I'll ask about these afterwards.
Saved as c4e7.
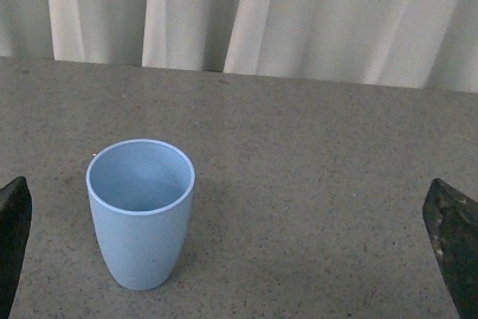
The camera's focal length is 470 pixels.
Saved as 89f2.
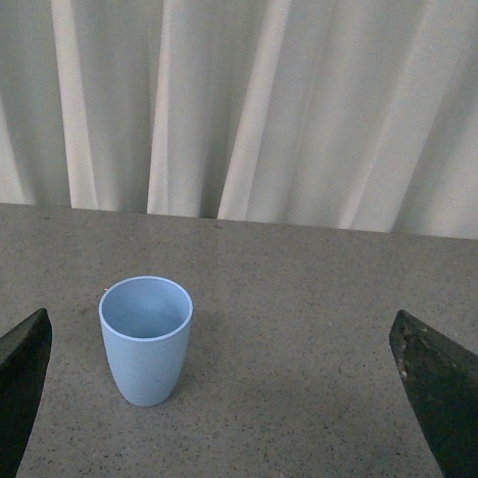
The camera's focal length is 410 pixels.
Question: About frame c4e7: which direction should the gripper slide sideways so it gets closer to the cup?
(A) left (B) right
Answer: (A) left

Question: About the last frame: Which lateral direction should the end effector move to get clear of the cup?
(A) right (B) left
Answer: (A) right

